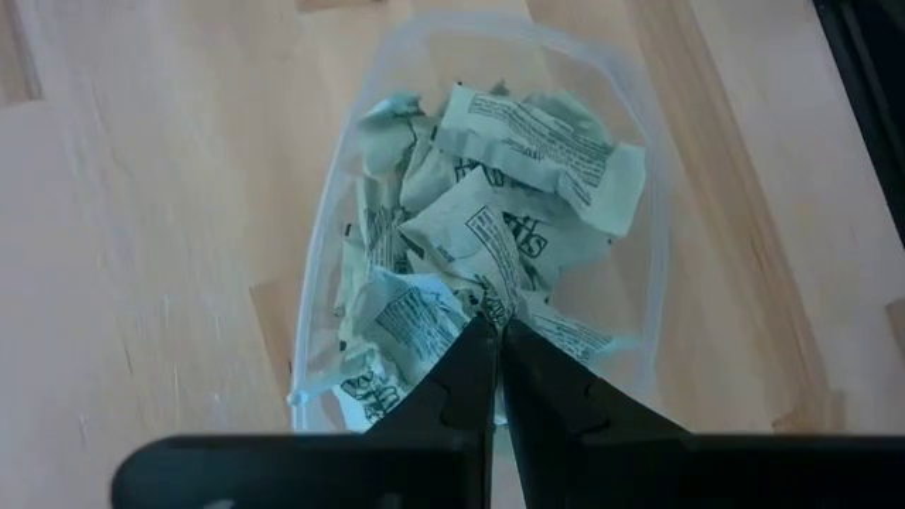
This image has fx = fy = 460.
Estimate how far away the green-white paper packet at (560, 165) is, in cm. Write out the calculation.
Physical span ≈ 5.4 cm
Edges: (441, 119), (640, 197)
Apparent span = √((640 − 441)² + (197 − 119)²) = 214 px
Depth = focal length × physical span ÷ apparent span = 460 × 5.4 ÷ 214 = 11.6 cm
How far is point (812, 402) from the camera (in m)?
0.191
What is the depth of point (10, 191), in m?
0.144
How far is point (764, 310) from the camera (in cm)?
19.2
